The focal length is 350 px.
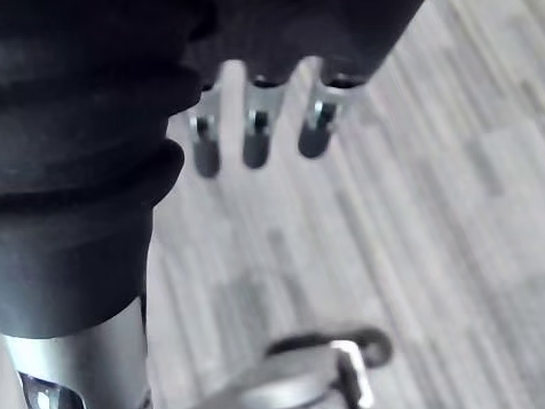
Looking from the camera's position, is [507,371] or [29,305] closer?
[29,305]

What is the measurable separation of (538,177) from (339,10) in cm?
62.5

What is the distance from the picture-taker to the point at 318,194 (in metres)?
0.620

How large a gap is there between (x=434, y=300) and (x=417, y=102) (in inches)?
12.73

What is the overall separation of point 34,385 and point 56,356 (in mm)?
10

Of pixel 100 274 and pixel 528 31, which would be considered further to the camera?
pixel 528 31

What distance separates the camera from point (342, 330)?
0.578 metres

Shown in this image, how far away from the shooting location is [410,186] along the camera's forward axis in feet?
1.959

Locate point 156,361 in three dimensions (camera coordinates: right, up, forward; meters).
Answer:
(-0.216, -0.292, 0.624)

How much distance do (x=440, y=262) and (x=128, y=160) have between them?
59.6cm

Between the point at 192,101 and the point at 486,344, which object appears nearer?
the point at 192,101

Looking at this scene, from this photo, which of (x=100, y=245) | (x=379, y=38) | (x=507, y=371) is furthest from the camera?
(x=507, y=371)

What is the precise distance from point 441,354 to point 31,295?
60.9 cm

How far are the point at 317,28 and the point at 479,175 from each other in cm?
59.1

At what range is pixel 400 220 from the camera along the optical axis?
1.942 feet

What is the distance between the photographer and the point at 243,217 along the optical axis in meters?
0.636

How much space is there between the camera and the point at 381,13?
0.080m

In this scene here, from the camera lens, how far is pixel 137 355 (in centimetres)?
8.6

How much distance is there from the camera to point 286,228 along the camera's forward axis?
0.619 m

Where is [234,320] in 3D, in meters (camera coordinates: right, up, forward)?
(-0.069, -0.205, 0.610)

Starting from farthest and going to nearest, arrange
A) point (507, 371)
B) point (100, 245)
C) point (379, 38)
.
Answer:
point (507, 371)
point (379, 38)
point (100, 245)

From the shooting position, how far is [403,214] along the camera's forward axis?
1.943 feet

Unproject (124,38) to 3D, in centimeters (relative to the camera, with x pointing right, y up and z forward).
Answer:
(-2.0, 2.3, 4.5)
